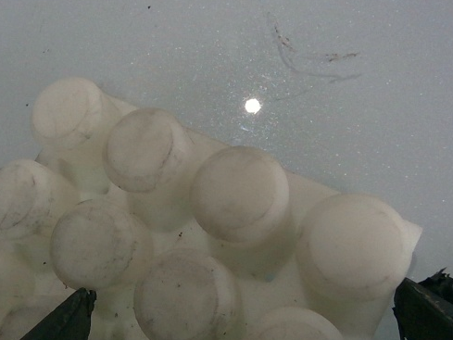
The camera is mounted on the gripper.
Along the approach direction, how far must the gripper still advance to reach the studs at [240, 195]?
A) 0.9 inches
B) 0.4 inches
B
What vertical correction in the tool frame aligns the tool tip with the studs at [240, 195]?
A) 0.9 inches up
B) 0.9 inches down
A
